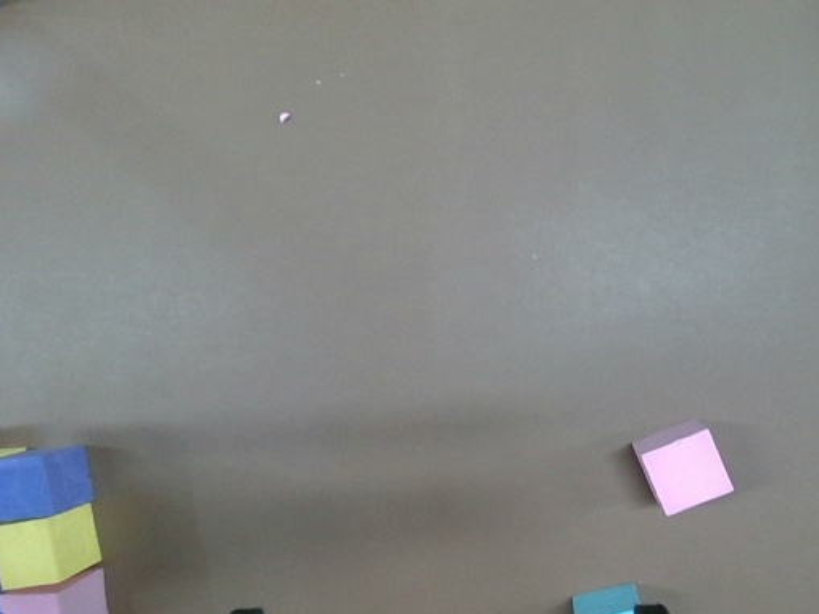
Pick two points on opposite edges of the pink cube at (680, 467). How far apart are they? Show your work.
Real size ~ 6.4 cm
Opposite edges: (649, 481), (719, 452)
Size in the image = sqrt((719 - 649)**2 + (481 - 452)**2) = 76 px
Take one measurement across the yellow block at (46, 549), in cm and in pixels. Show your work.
Real size ~ 6.2 cm
Opposite edges: (40, 520), (54, 583)
Size in the image = sqrt((54 - 40)**2 + (583 - 520)**2) = 65 px
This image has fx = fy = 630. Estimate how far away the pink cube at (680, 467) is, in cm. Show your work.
Depth = focal length * real size / size in the image = 630 * 6.4 / 76 = 53.1 cm
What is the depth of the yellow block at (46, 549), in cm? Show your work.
Depth = focal length * real size / size in the image = 630 * 6.2 / 65 = 60.1 cm
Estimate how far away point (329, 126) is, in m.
0.586
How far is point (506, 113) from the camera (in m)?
0.573
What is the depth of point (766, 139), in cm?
55.6
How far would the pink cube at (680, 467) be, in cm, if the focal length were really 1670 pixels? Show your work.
Depth = focal length * real size / size in the image = 1670 * 6.4 / 76 = 140.6 cm
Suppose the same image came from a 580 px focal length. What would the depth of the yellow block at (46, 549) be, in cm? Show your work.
Depth = focal length * real size / size in the image = 580 * 6.2 / 65 = 55.3 cm
